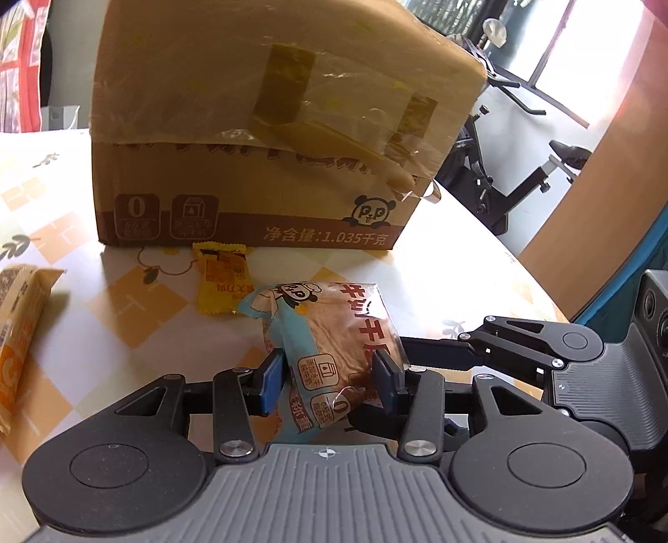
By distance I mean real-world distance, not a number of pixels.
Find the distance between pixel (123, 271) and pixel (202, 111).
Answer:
129 millimetres
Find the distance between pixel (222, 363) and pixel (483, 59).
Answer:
1858 millimetres
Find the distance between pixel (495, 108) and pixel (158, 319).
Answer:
1971 millimetres
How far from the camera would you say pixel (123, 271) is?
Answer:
198 millimetres
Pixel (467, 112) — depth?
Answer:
230 millimetres
